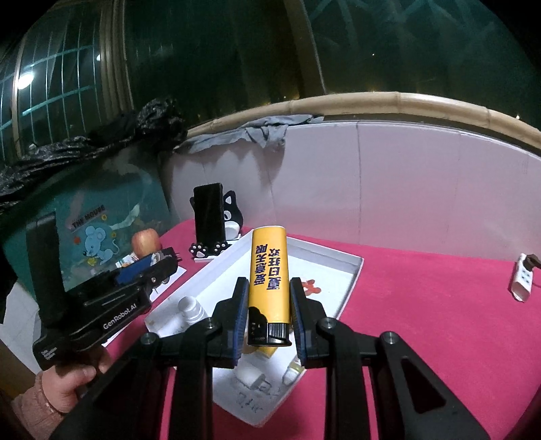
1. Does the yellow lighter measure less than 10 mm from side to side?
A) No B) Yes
A) No
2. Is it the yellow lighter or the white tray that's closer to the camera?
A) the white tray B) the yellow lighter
B) the yellow lighter
